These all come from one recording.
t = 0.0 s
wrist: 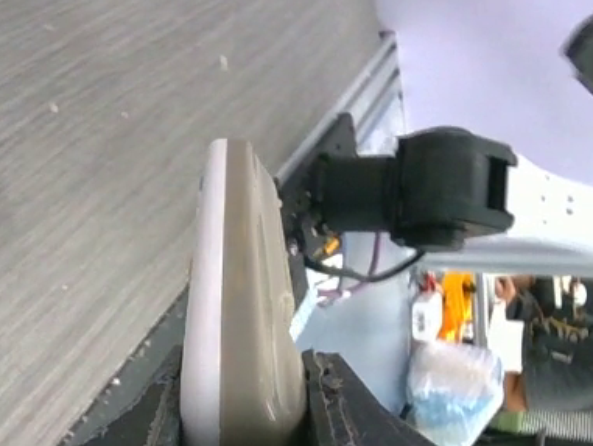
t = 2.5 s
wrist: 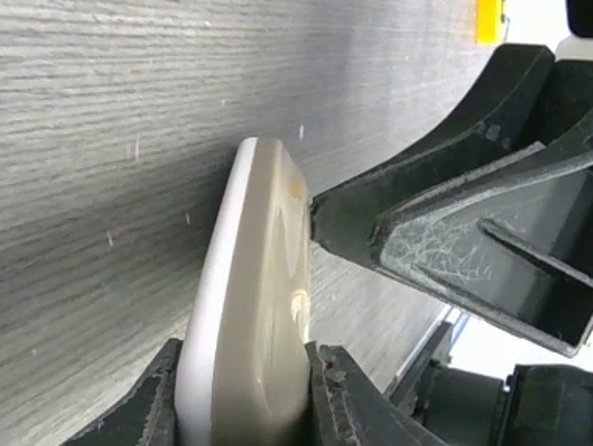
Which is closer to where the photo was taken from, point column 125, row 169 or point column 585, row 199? point column 125, row 169
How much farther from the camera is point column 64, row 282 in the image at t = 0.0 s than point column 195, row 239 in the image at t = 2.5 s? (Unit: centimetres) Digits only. 9.6
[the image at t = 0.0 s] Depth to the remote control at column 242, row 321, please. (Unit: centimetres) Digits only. 11.4
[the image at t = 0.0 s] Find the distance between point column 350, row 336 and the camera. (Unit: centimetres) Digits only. 66.9
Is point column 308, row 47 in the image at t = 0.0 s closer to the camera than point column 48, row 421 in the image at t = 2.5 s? nope
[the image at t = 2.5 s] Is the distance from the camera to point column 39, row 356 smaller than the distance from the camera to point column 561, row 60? yep
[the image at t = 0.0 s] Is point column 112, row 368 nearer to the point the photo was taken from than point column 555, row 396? yep
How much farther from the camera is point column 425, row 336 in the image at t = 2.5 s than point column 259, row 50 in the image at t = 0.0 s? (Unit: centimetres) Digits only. 9.2
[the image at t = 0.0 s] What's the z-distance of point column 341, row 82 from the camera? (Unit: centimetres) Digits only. 63.8
